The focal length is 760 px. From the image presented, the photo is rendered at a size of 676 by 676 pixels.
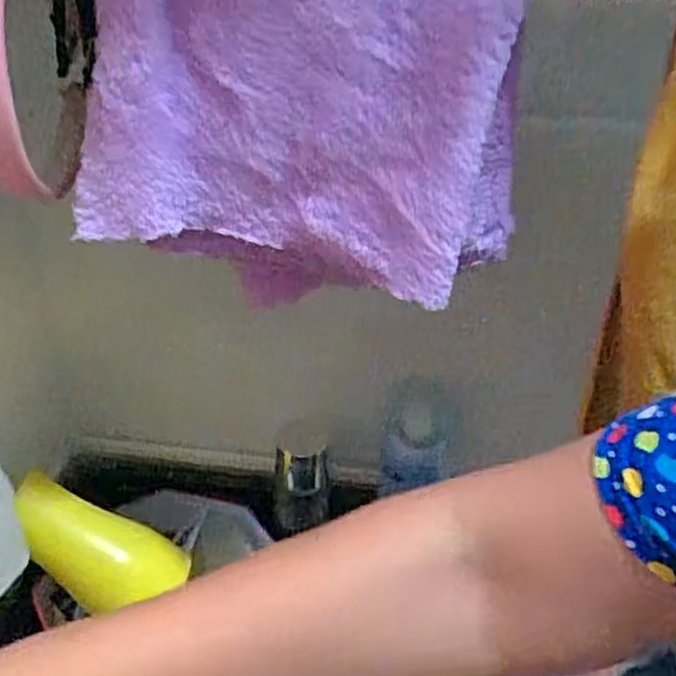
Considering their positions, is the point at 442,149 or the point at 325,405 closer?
the point at 442,149

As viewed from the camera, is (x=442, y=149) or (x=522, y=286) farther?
(x=522, y=286)

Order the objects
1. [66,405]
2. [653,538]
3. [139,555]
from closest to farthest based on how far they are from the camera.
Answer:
[653,538] → [139,555] → [66,405]

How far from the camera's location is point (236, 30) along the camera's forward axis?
316 mm

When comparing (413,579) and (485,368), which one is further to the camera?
(485,368)

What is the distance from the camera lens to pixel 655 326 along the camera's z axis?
379mm

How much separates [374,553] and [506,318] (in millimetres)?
345

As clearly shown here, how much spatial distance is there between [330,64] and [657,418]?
0.190m

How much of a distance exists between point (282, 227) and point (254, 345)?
26.8 centimetres

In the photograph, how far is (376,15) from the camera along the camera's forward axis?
12.25 inches

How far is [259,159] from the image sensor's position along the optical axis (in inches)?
13.55

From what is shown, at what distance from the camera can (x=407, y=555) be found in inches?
12.23

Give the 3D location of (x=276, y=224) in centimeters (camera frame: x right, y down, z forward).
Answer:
(-2.9, -5.3, 36.0)

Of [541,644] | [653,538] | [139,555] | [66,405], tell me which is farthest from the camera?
[66,405]

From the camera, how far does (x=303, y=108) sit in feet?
1.085

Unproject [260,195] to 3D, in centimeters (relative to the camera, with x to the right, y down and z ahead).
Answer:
(-3.6, -6.6, 35.2)

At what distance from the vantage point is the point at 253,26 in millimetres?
315

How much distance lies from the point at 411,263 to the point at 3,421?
45.3 centimetres

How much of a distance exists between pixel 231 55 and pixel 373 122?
6.6 cm

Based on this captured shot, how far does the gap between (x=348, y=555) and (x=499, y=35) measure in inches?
8.59

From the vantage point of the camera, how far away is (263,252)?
1.219 ft

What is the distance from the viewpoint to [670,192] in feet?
1.147

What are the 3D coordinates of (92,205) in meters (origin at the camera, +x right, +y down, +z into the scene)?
(-0.112, -0.060, 0.342)
